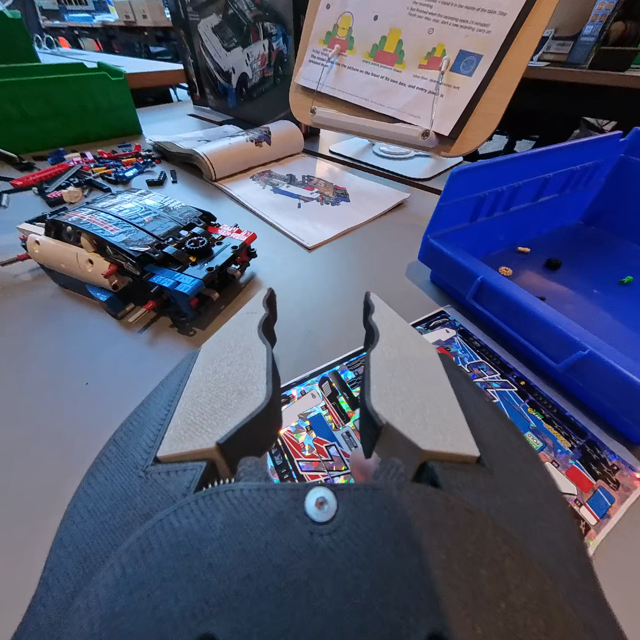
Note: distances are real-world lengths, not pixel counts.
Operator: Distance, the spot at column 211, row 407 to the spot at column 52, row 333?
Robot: 0.247 metres
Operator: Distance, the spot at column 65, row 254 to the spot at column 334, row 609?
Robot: 0.298 metres
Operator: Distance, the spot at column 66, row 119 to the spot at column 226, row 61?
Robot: 0.359 metres
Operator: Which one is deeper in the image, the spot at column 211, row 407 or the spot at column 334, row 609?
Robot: The spot at column 211, row 407
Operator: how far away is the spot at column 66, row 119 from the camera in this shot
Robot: 0.509 metres
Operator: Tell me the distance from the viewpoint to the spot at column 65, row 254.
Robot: 0.223 metres
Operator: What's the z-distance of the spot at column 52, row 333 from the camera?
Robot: 0.224 metres
